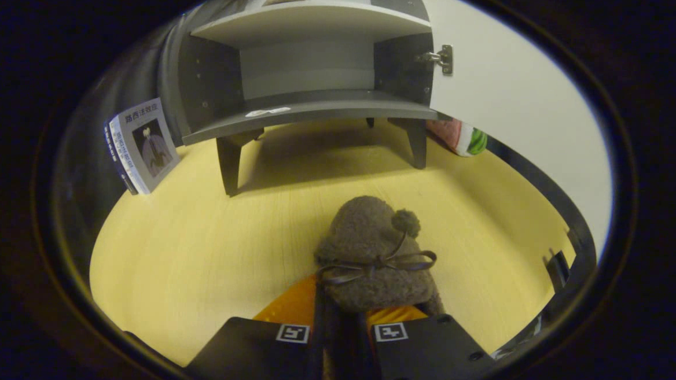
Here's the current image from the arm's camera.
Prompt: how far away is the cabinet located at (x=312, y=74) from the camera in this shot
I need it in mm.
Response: I'd say 401 mm.

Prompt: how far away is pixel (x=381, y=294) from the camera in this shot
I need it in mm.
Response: I'd say 91 mm.

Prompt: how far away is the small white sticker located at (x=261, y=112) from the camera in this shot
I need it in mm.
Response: I'd say 212 mm.

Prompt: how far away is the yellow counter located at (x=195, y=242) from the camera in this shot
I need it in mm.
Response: I'd say 202 mm.

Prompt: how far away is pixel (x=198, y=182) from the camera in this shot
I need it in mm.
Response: I'd say 315 mm.

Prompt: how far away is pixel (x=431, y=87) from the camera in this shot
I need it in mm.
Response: I'd say 233 mm.

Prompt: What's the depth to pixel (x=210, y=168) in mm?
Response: Close to 355 mm.

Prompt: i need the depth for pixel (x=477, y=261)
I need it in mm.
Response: Estimated at 171 mm.

